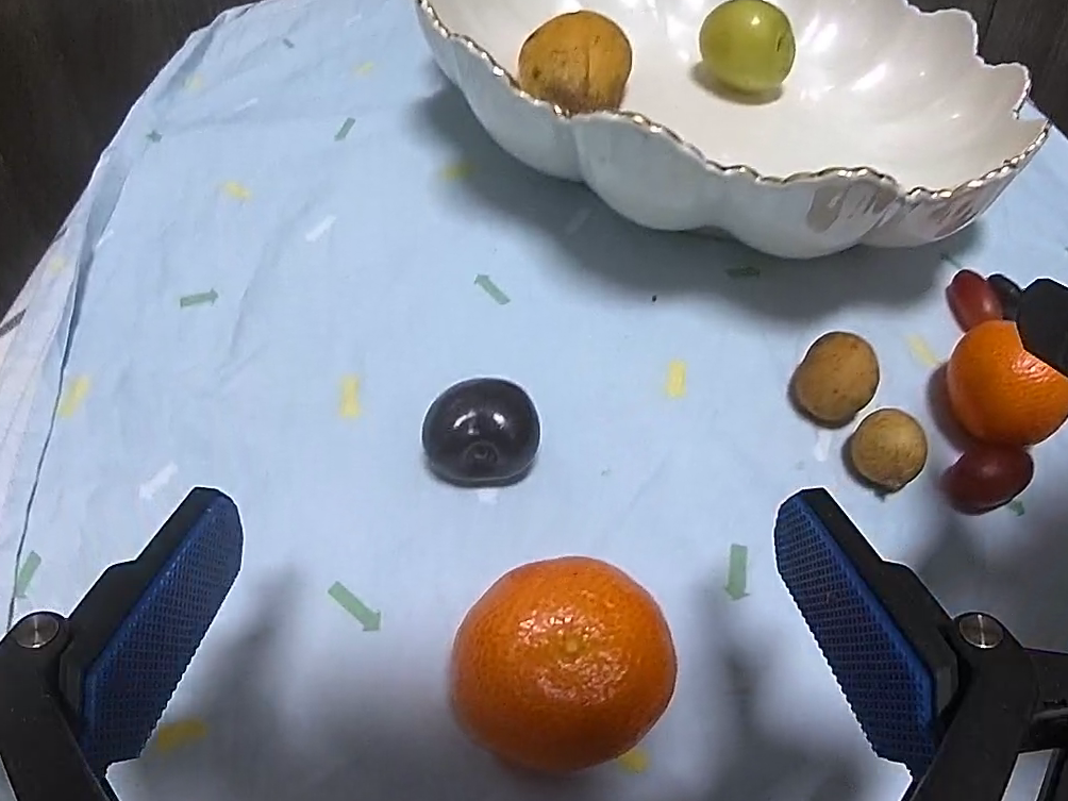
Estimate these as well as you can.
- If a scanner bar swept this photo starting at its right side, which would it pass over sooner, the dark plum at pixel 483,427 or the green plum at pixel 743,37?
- The green plum.
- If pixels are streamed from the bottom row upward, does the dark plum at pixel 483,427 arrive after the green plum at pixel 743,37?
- No.
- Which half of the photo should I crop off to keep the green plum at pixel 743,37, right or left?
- Left.
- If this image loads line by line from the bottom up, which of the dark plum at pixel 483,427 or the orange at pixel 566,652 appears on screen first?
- The orange.
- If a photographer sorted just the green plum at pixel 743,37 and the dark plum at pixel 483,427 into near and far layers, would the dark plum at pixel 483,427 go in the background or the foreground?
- The foreground.
